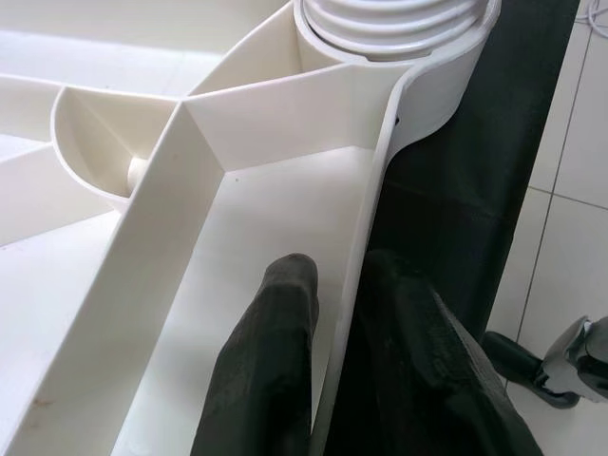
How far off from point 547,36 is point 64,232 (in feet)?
0.739

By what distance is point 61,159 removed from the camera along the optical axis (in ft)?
0.453

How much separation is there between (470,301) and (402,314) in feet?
0.238

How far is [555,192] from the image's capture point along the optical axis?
0.877 meters

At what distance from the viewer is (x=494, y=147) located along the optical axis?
0.503ft

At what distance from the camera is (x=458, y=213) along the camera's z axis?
0.469ft

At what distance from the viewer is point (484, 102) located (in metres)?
0.162

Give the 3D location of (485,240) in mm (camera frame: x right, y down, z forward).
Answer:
(63, 4, 139)

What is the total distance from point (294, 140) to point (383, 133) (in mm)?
49

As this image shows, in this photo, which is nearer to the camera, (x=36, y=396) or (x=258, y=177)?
(x=36, y=396)

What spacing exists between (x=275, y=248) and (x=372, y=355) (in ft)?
0.226

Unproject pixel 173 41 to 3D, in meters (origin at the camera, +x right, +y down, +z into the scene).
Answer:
(-0.071, -0.098, 0.206)

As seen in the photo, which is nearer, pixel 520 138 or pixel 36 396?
pixel 36 396

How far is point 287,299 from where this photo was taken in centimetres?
7.2

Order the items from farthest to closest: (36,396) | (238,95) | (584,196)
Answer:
(584,196) → (238,95) → (36,396)

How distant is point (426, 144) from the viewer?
0.511ft

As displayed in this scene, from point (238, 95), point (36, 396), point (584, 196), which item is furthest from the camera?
point (584, 196)

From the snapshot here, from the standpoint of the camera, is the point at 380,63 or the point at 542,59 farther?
the point at 542,59

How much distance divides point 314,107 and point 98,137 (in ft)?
0.289

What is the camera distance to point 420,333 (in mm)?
65

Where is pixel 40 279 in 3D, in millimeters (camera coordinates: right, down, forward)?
(-106, 20, 156)

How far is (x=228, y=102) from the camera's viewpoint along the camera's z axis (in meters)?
0.134

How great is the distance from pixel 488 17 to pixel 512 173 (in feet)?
0.194
